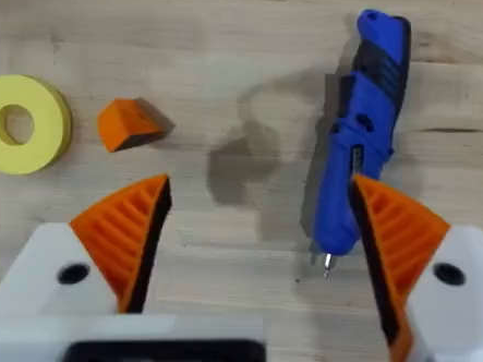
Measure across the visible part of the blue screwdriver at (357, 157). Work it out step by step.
Physical size: about 20.0 cm
Edge pixels: (337, 255), (388, 14)
Size in the image = sqrt((388 - 337)^2 + (255 - 14)^2) = 246 px
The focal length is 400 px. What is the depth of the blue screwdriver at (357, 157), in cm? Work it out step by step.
Depth = focal length * physical size / size in the image = 400 * 20.0 / 246 = 32.5 cm
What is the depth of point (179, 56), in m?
0.358
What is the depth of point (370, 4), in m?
0.347
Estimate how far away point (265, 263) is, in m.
0.381
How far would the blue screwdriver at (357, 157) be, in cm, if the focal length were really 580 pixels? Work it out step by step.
Depth = focal length * physical size / size in the image = 580 * 20.0 / 246 = 47.2 cm
